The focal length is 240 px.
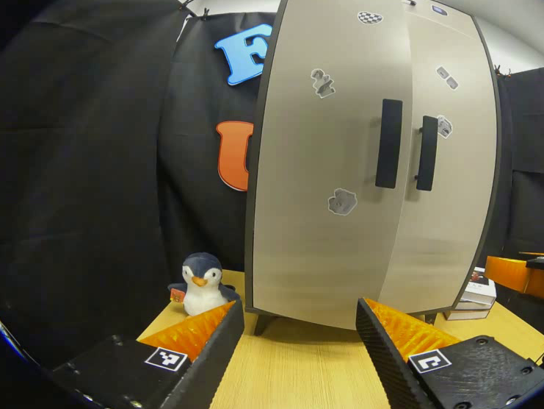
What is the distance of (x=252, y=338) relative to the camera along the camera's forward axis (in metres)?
0.526

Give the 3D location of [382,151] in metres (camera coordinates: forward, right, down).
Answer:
(0.308, 0.160, -0.088)

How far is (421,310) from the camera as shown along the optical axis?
1.315 feet

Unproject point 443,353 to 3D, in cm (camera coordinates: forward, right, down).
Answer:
(5.5, 6.4, 6.8)

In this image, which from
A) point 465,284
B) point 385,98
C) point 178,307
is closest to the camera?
point 385,98

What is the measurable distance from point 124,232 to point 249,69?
2.872 feet

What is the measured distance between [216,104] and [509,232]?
5.493 feet

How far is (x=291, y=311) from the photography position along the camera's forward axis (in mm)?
433

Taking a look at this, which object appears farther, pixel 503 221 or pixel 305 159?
pixel 503 221

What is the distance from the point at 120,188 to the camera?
0.703m

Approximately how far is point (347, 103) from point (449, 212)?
287mm

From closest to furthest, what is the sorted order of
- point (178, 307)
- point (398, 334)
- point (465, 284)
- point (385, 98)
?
point (398, 334) < point (385, 98) < point (465, 284) < point (178, 307)

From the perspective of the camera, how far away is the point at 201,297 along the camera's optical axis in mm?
572

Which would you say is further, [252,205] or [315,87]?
[252,205]

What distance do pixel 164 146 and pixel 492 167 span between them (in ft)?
3.419

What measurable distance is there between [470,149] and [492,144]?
0.070m

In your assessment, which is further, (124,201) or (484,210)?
(124,201)

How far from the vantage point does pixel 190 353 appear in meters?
0.082

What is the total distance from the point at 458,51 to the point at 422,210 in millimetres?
382

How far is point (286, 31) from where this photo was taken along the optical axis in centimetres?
32.4

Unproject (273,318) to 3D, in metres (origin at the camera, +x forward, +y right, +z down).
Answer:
(0.608, -0.008, 0.373)

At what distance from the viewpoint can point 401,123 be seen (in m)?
0.291

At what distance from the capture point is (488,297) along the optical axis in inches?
16.99
